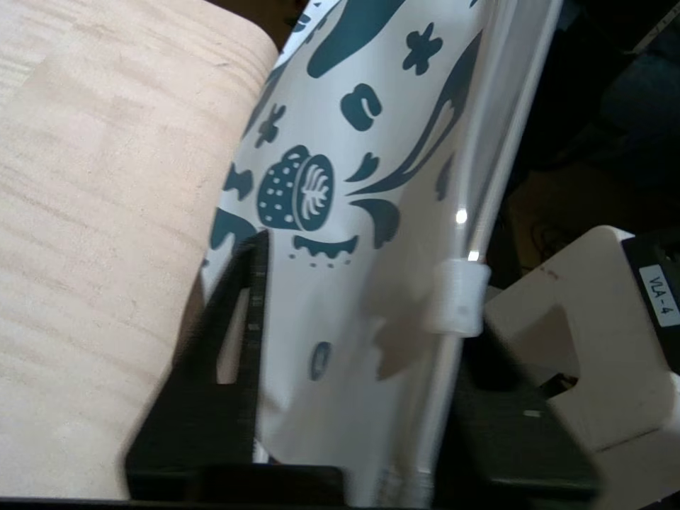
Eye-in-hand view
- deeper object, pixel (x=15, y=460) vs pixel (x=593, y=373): Pixel (x=593, y=373)
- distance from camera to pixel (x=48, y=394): 153 mm
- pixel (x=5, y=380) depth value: 149 mm
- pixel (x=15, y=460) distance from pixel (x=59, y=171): 127 mm
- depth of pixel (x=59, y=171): 203 mm
